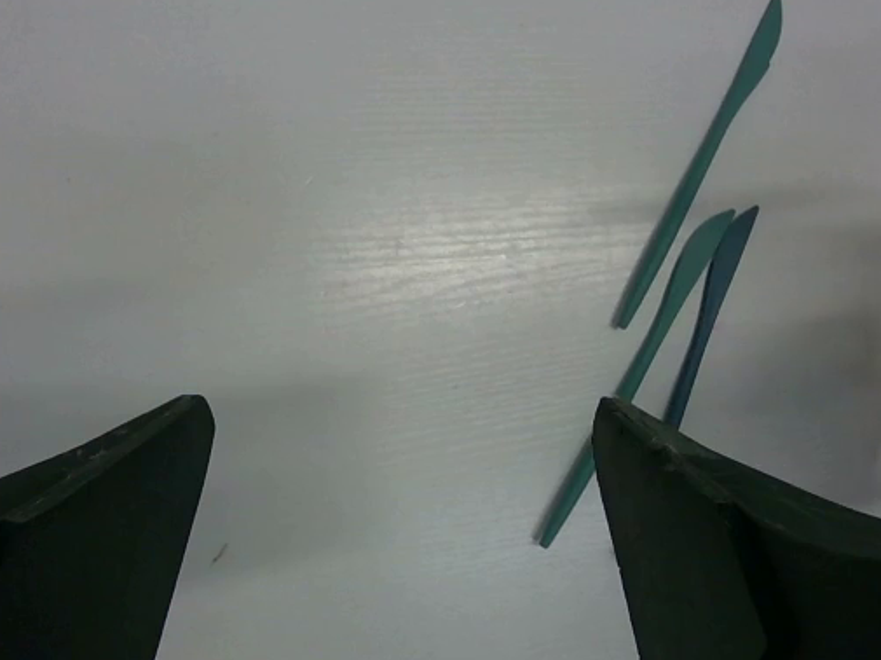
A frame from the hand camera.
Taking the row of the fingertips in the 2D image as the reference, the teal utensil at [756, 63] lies above it.
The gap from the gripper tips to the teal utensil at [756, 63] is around 293 millimeters.
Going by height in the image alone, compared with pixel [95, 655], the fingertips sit higher.
